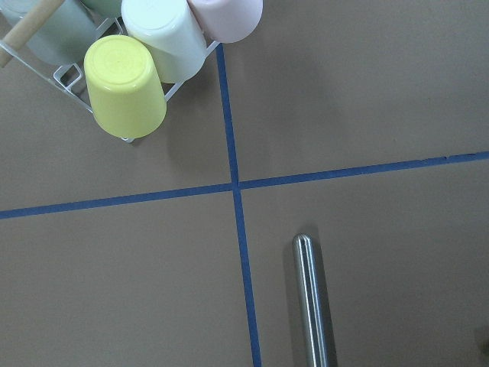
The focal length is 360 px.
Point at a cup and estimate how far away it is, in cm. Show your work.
Pixel: (126, 95)
Opposite edges: (111, 36), (136, 137)
Size in the image = √((136 − 111)² + (137 − 36)²) = 104 px
Physical size ≈ 9.7 cm
Distance = focal length × physical size ÷ size in the image = 360 × 9.7 ÷ 104 = 33.6 cm
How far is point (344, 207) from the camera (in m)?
0.440
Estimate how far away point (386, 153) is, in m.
0.445
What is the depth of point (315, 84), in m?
0.456
